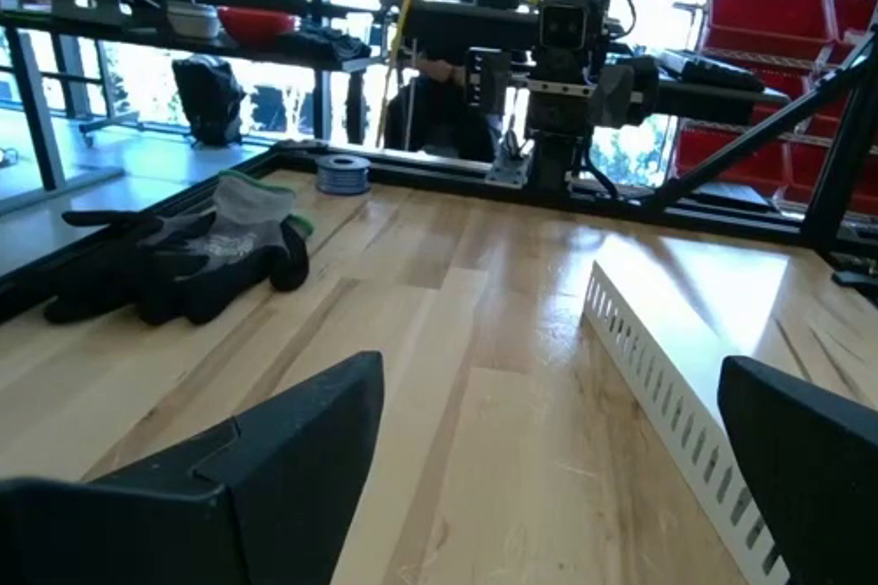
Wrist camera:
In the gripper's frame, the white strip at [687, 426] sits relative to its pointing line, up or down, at 14.0 centimeters down.
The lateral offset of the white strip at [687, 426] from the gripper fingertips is 9.8 centimeters to the right.
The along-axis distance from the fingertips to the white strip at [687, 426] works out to 19.1 centimeters.
